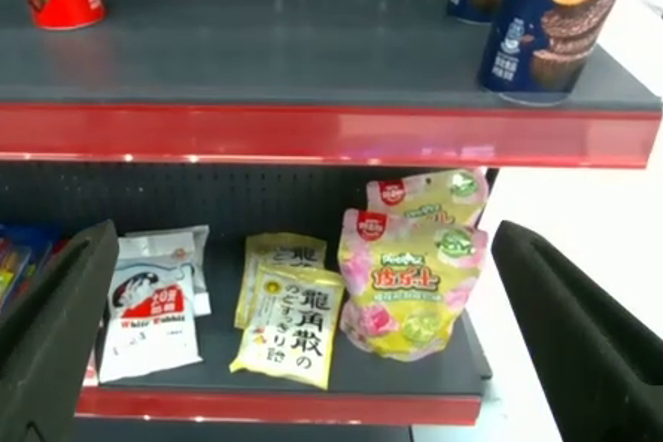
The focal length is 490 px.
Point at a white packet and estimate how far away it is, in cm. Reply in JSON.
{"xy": [152, 335], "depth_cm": 67.9}
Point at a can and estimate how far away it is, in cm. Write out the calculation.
Position in the image: (550, 18)
Edge pixels: (498, 13), (589, 54)
Span in the image = √((589 - 498)² + (54 - 13)²) = 100 px
True span ≈ 6.2 cm
Depth = focal length × true span / span in the image = 490 × 6.2 / 100 = 30.4 cm
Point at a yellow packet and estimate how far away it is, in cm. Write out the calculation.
Position in the image: (285, 350)
Edge pixels: (251, 315), (335, 331)
Span in the image = √((335 - 251)² + (331 - 315)²) = 86 px
True span ≈ 11.9 cm
Depth = focal length × true span / span in the image = 490 × 11.9 / 86 = 67.8 cm
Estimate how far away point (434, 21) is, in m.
0.446
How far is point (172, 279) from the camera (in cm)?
71.9
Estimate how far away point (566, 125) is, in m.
0.338
